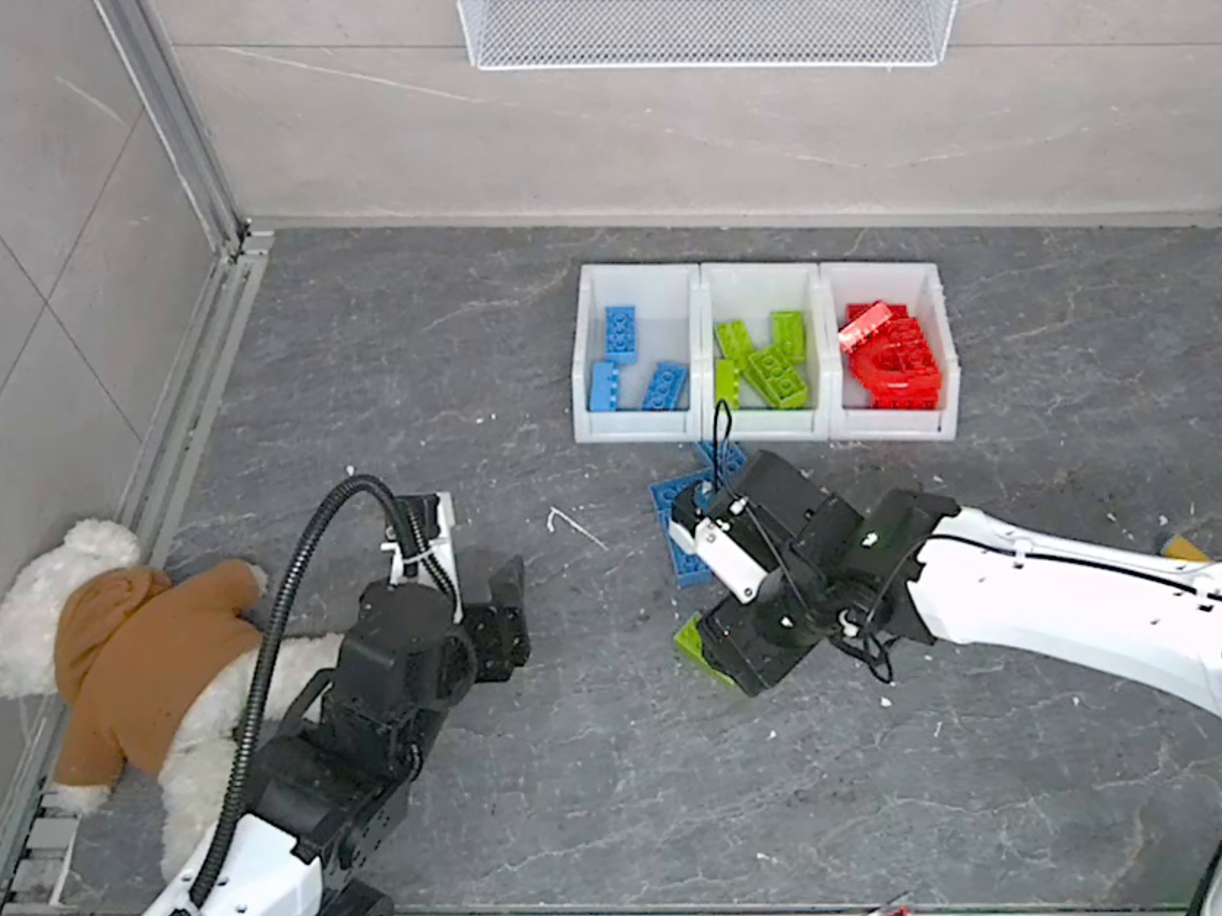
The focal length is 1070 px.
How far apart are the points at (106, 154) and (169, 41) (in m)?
0.133
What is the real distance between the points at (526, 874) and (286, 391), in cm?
52.8
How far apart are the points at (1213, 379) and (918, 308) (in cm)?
31.1
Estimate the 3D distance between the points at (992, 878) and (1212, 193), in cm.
82.5
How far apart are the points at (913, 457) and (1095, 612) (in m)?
0.509
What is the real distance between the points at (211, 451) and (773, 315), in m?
0.580
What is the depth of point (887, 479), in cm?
100.5
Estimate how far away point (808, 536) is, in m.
0.671
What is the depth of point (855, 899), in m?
0.791
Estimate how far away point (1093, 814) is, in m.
0.831
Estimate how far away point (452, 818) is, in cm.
82.7
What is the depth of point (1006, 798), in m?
0.835
